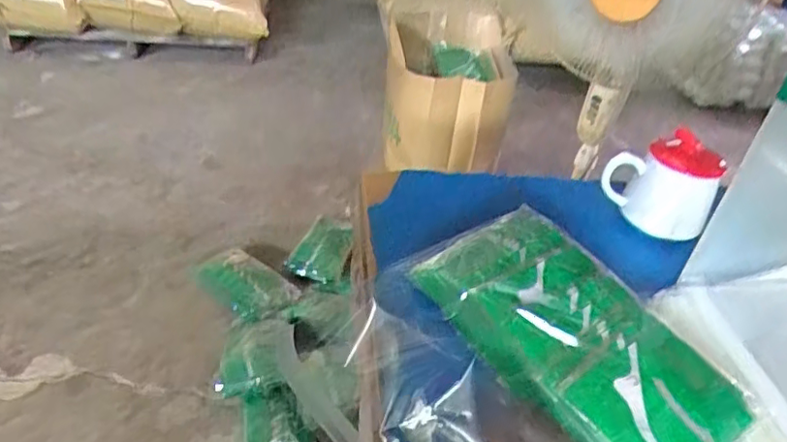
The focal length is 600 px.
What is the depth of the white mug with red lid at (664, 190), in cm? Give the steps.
Endpoints: (611, 158), (700, 233)
Actual span ≈ 12.8 cm
Apparent span = √((700 − 611)² + (233 − 158)²) = 116 px
Depth = focal length × actual span / apparent span = 600 × 12.8 / 116 = 66.2 cm
